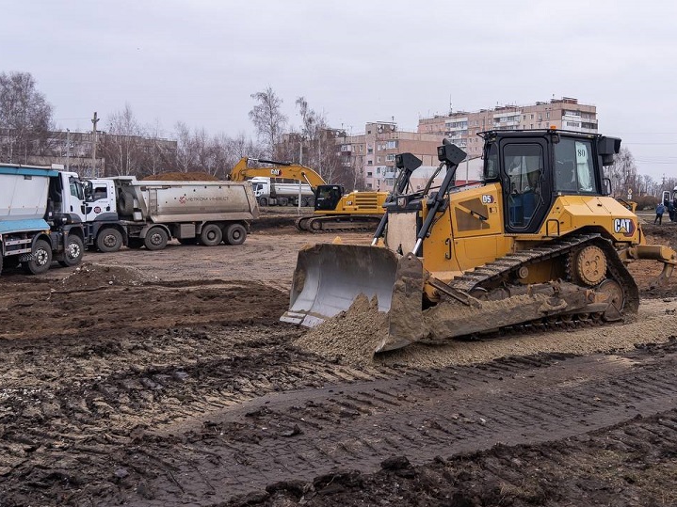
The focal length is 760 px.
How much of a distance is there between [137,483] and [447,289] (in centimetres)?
454

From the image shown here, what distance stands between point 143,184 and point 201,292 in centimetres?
1134

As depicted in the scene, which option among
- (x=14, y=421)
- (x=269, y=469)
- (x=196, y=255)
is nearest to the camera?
(x=269, y=469)

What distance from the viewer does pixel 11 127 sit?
57.6 meters

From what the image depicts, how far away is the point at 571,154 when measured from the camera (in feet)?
33.3

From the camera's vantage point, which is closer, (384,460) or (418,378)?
(384,460)

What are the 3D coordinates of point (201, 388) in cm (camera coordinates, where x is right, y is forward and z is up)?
(-129, 723, -127)

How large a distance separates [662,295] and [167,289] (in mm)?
9540

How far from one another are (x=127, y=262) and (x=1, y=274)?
359 centimetres

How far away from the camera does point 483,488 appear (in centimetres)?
464

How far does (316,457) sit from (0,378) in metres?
3.96

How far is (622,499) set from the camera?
15.0 feet

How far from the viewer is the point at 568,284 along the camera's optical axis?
32.3 feet

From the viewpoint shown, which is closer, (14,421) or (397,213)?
(14,421)

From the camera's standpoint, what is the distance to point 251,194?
91.4 ft

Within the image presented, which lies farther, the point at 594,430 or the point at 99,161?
the point at 99,161

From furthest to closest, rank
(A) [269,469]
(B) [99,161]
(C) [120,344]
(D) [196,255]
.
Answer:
(B) [99,161], (D) [196,255], (C) [120,344], (A) [269,469]

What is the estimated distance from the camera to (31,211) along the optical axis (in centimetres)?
1853

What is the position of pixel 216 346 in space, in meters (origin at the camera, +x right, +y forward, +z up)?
(-1.47, 9.27, -1.12)

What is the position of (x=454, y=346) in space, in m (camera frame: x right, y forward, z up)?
(1.33, 8.70, -1.07)

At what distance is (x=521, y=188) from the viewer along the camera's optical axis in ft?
32.6

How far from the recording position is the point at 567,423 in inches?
239

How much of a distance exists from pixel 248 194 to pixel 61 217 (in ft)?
28.5
